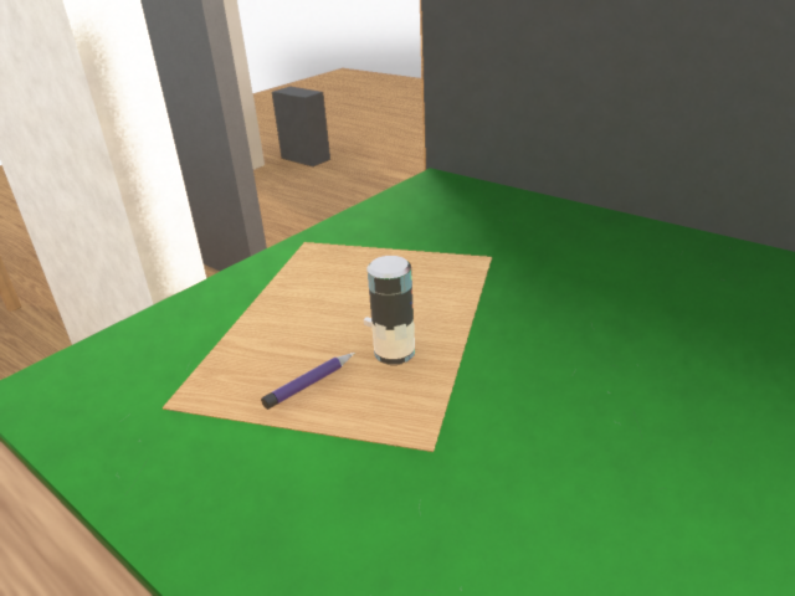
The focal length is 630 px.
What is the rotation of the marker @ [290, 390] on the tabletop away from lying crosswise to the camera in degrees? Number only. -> 43
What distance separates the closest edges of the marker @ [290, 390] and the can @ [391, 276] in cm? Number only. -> 2.5
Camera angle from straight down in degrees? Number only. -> 59
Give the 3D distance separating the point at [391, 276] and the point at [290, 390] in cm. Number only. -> 18.2
